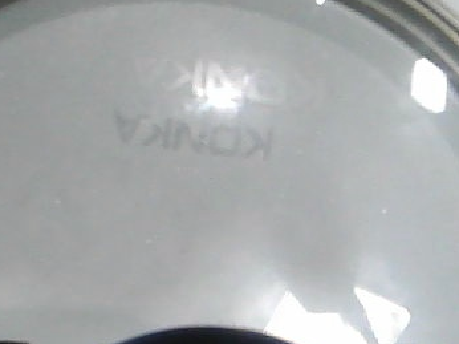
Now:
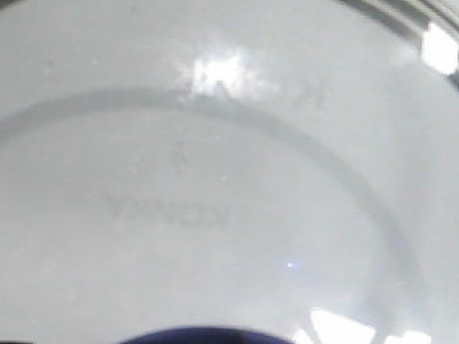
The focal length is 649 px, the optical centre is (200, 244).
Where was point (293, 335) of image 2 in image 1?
[341, 320]
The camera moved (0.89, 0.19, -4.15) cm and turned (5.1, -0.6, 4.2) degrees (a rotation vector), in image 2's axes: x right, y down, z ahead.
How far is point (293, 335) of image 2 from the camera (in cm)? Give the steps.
In image 1: (341, 320)
Lens distortion: small
Corrected for the turn = (341, 320) rotated by (-5.1, 0.6, -4.2) degrees = (358, 369)
Disparity in x = 358 - 293 = 65 px
Pixels from centre = 358 - 200 = 158 px
Depth = (focal length * move right - pixels from centre * move ahead) / disparity = (649 * 0.89 - 158 * (-4.15)) / 65 = (577.61 - (-655.7)) / 65 = 1233.31 / 65 = 19.0 cm
